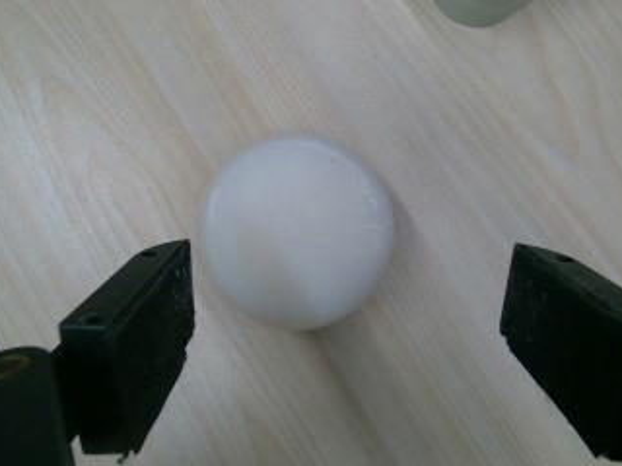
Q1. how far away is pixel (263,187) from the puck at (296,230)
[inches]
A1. 0.7 inches

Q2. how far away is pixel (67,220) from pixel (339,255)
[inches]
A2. 4.3 inches

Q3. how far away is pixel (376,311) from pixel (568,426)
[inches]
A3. 3.6 inches

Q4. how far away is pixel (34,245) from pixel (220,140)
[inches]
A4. 3.3 inches

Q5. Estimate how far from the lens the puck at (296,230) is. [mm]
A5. 132 millimetres

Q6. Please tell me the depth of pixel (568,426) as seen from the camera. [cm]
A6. 17.0 centimetres

